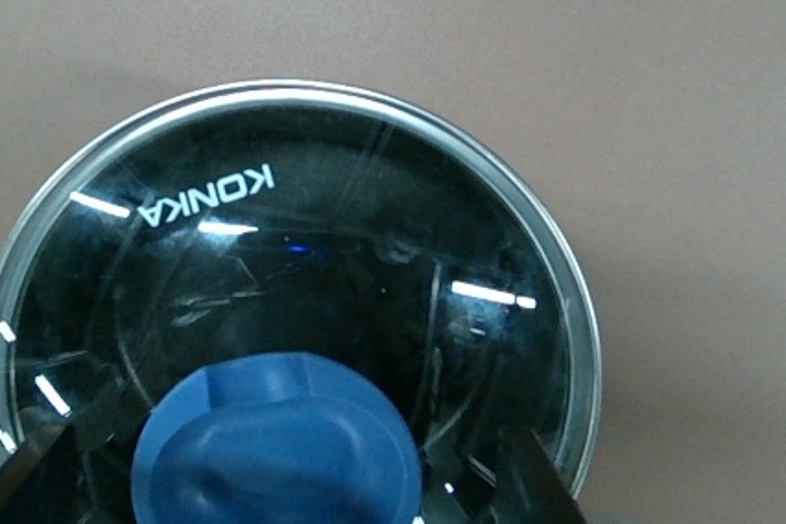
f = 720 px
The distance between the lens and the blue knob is 141 mm.
